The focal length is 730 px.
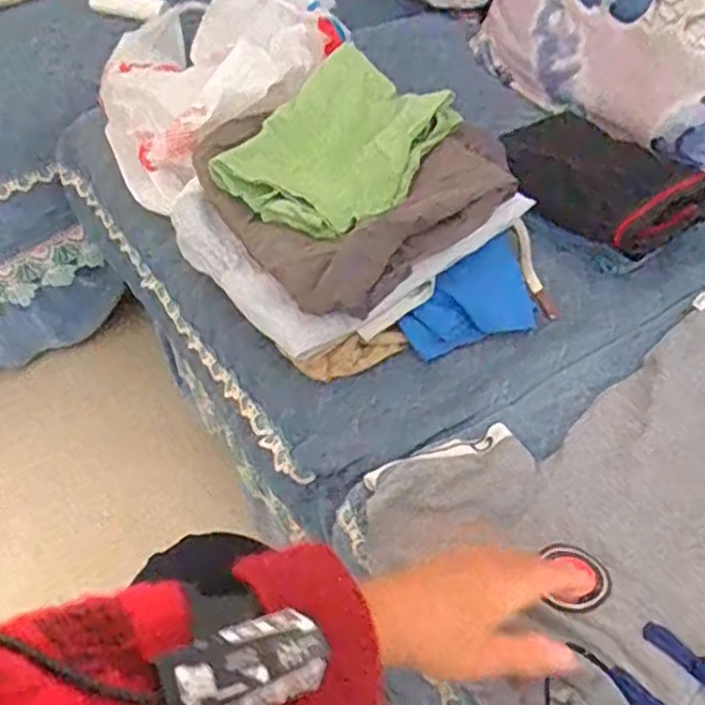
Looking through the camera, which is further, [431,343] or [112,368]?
[112,368]

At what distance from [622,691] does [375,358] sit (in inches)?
12.71

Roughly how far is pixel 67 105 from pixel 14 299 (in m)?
0.296

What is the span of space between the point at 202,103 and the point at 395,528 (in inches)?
18.93

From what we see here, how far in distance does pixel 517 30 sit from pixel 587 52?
0.139 metres

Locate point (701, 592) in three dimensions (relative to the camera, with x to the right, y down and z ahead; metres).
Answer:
(0.233, 0.160, 0.486)

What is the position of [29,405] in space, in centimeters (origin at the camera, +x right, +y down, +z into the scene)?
(-52.3, 8.6, 118.1)

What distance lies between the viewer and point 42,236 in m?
1.057

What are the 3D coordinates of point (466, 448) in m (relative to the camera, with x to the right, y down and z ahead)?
(0.089, 0.075, 0.570)

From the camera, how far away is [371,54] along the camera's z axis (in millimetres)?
1267

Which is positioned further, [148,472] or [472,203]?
[148,472]

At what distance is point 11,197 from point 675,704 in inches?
37.91

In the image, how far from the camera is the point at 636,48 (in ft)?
2.793

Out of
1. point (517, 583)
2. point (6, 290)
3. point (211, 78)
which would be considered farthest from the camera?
point (6, 290)

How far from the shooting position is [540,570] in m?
0.419

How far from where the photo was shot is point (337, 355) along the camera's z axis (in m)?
0.631

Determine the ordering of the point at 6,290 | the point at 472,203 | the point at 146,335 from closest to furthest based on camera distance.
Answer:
the point at 472,203, the point at 6,290, the point at 146,335

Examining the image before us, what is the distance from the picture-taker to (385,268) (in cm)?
60.4

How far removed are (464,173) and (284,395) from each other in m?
0.256

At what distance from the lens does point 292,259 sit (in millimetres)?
616

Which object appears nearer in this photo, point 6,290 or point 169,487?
point 6,290

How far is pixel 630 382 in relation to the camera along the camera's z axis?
0.607 metres

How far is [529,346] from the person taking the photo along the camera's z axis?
66.3 centimetres
